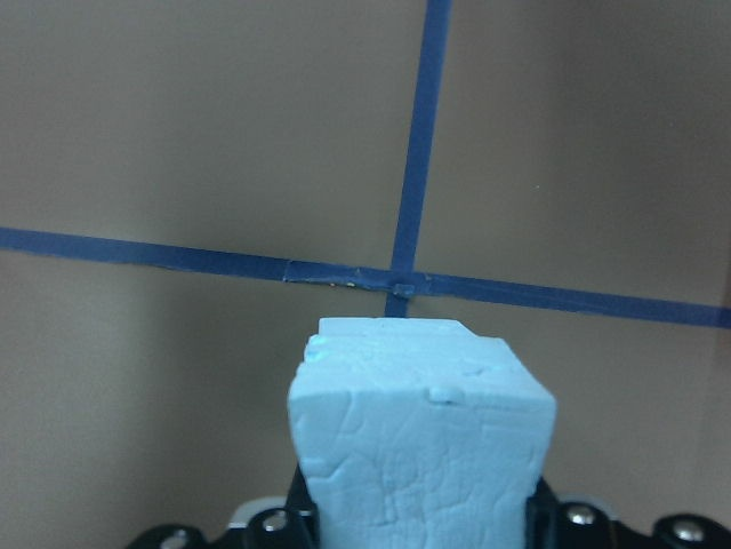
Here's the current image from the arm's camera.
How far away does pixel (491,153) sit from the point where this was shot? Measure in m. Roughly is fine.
0.23 m.
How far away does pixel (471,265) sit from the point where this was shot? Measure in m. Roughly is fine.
0.23 m.
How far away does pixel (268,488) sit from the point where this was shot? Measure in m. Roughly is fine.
0.24 m.
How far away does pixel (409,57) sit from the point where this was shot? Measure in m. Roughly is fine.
0.22 m.
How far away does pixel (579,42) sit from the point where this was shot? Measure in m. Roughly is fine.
0.22 m.
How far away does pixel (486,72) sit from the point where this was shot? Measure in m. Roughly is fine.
0.22 m.
